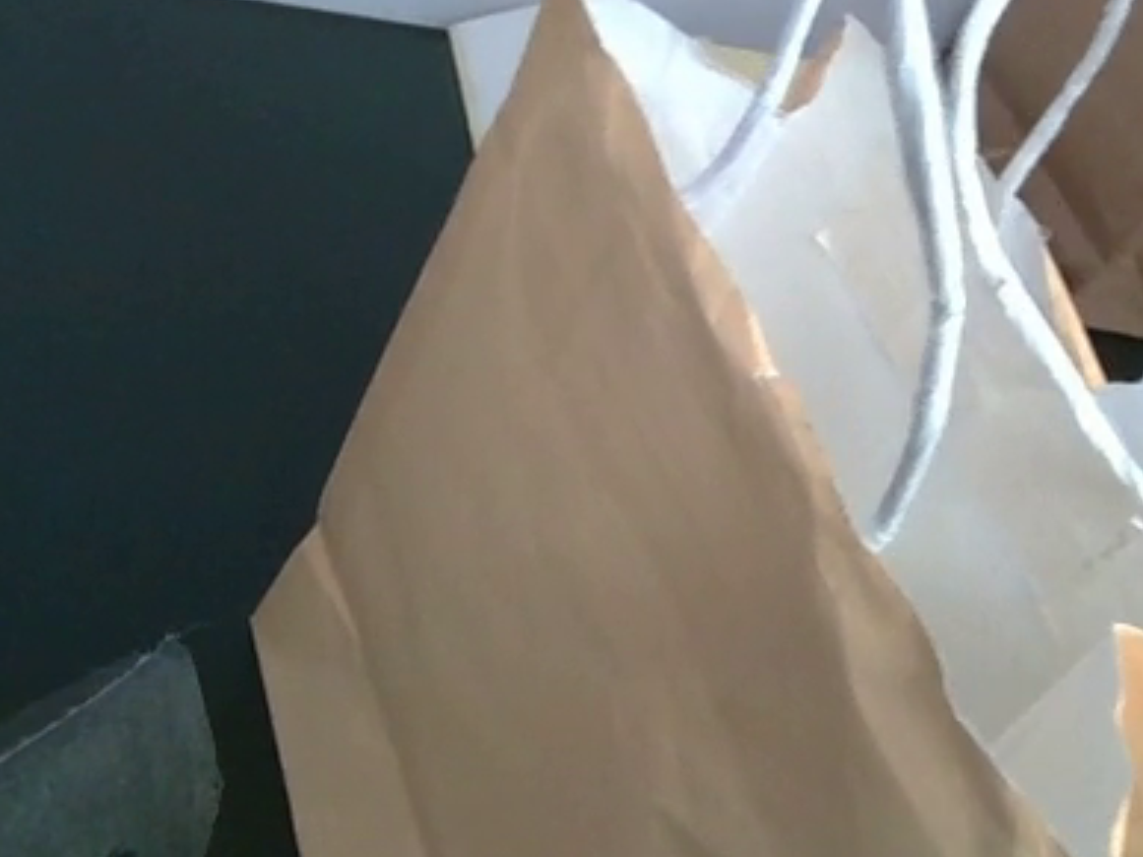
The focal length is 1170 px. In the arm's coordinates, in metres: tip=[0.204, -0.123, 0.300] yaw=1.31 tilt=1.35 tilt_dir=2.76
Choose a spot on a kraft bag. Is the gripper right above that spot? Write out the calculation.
Kraft bag: at (648, 704)
Going straight down, the gripper lands: below the picture
Gap right in the picture ≈ 0.030 m
Gap up in the picture ≈ 0.066 m
Picture right, in the arm's axes = (cos(yaw), sin(yaw)) = (cos(1.31), sin(1.31)) = (0.258, 0.966)
Picture up, in the arm's axes = (-sin(yaw), cos(yaw)) = (-0.966, 0.258)
Move = gap right × picture right + gap up × picture up = 0.030 × (0.258, 0.966) + 0.066 × (-0.966, 0.258) = (-0.056, 0.046) m
Target = tip + move = (0.204, -0.123) + (-0.056, 0.046) = (0.148, -0.077) m
Length of the move = √((-0.056)² + 0.046²) = 0.072 m
Lined up (within 0.02 m)? 0.072 ≥ 0.02, so no
